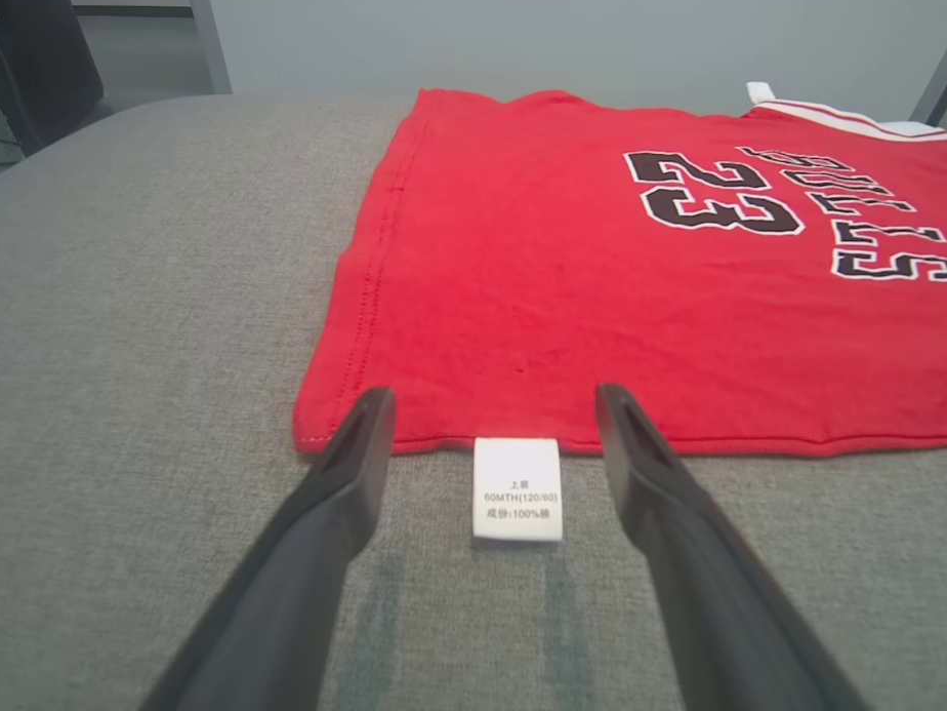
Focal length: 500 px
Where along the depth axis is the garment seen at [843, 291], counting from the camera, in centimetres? 21.7 centimetres
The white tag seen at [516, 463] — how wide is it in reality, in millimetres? 26 millimetres
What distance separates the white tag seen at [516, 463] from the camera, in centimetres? 15.3 centimetres
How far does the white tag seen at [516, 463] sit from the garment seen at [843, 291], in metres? 0.169 metres
